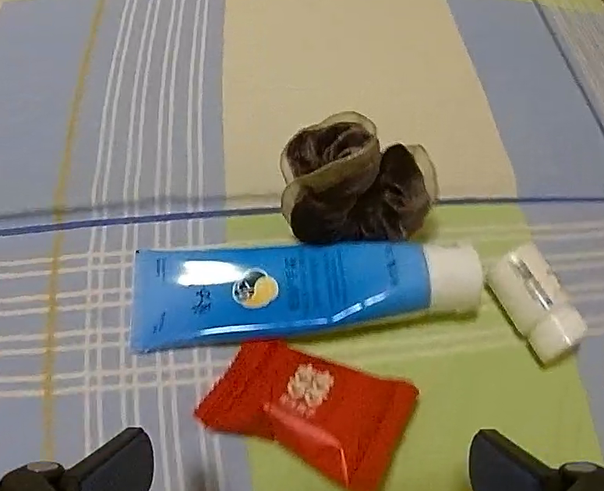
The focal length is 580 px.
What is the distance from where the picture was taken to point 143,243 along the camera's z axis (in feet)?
0.796

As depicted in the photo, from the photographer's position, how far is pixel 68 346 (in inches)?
8.46

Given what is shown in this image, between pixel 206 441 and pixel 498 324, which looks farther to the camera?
pixel 498 324

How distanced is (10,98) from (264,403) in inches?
8.30

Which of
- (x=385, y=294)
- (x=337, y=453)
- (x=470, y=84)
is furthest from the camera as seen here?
(x=470, y=84)

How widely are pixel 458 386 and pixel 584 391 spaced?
6.2 centimetres

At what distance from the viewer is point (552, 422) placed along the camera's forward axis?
22.0cm

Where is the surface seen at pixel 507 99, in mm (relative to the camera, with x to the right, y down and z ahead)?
(119, -87, 317)

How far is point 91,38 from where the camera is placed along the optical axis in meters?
0.303

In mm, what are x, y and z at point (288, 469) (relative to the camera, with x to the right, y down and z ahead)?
(-5, 81, 201)

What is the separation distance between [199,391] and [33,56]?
21.4 cm

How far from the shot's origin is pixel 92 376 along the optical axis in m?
0.210

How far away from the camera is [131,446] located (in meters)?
0.124

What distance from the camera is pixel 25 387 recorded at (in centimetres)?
20.4

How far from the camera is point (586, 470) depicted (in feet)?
0.305

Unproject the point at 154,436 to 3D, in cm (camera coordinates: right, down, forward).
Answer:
(-5.5, 6.9, 20.2)

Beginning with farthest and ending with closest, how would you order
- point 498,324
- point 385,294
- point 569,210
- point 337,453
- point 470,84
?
1. point 470,84
2. point 569,210
3. point 498,324
4. point 385,294
5. point 337,453

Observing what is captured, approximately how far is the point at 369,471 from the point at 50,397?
12.3 centimetres

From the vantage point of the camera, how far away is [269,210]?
0.846 ft

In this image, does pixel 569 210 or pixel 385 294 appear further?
pixel 569 210

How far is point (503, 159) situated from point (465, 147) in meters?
0.022

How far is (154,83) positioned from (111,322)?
0.133 metres
